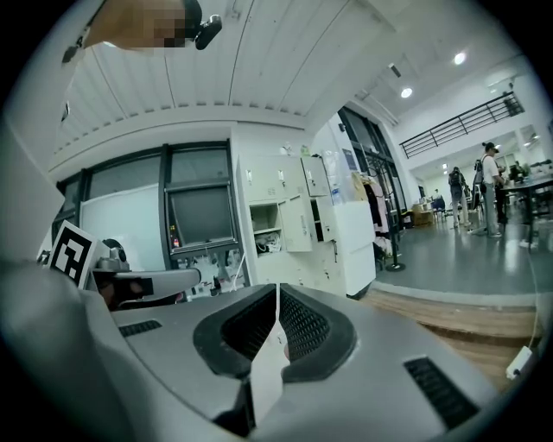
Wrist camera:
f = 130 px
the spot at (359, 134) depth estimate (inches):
128.1
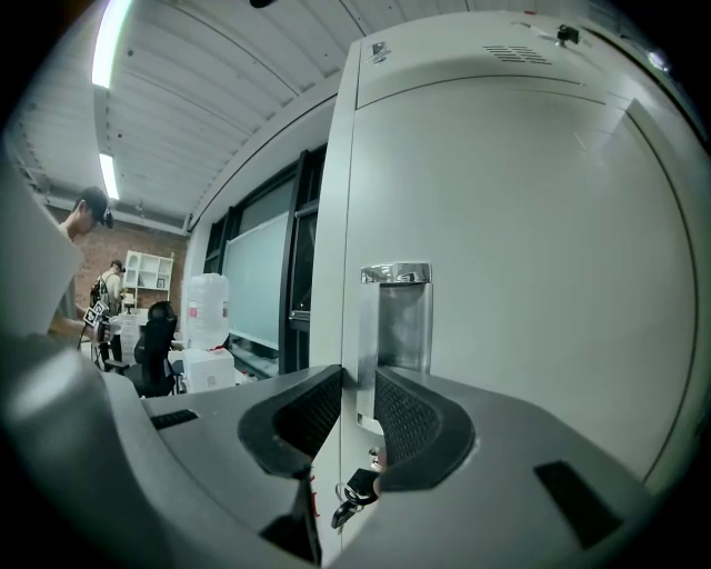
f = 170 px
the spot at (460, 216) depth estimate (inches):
3.6
